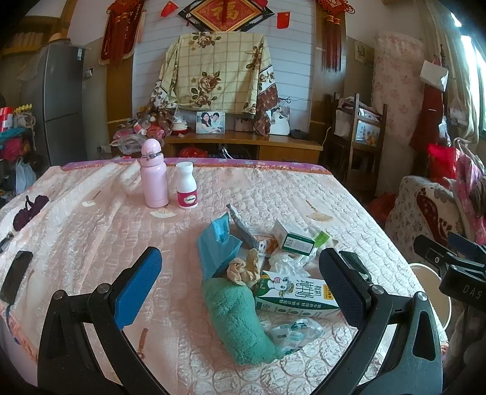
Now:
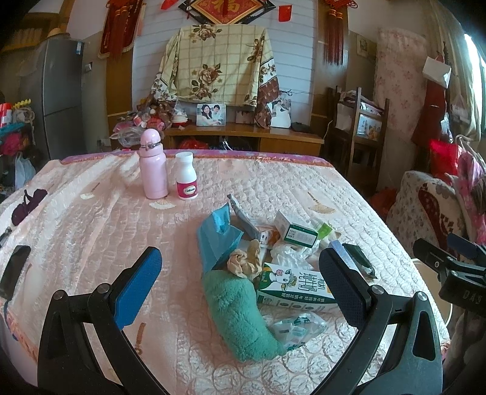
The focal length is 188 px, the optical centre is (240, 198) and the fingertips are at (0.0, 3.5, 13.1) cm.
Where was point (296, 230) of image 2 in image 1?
[293, 239]
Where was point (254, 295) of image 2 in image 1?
[252, 302]
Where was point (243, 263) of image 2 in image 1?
[242, 271]
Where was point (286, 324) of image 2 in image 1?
[283, 329]
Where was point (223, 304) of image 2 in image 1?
[223, 310]
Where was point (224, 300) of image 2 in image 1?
[224, 306]
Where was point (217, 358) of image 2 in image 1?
[217, 362]
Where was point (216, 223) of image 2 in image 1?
[216, 232]
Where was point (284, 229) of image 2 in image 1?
[281, 238]
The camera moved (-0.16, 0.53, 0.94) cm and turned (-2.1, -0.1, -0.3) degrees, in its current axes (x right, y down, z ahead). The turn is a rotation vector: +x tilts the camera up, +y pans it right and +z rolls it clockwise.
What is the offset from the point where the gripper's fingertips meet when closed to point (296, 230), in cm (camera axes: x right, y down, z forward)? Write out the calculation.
Match in image 1: (293, 239)
Lens distortion: small
Corrected for the turn = (293, 239) rotated by (2.1, 0.1, 0.3) degrees = (293, 232)
Shift in x = 293 − 296 = -3 px, too small to triangulate
Depth ≈ 26.0 cm
Right of the camera ≈ 8.0 cm
Down from the camera ≈ 4.6 cm
From the fingertips = (right, down, depth) − fingertips = (8.0, 4.6, 26.0) − (0.0, 3.5, 13.1) = (8.0, 1.1, 12.9) cm
Between the fingers? no
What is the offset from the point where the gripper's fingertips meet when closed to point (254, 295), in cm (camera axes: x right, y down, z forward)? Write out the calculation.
Match in image 1: (252, 302)
Lens distortion: too large to triangulate
Depth ≈ 19.4 cm
Right of the camera ≈ 1.5 cm
Down from the camera ≈ 11.1 cm
From the fingertips = (right, down, depth) − fingertips = (1.5, 11.1, 19.4) − (0.0, 3.5, 13.1) = (1.5, 7.6, 6.3) cm
Between the fingers? no
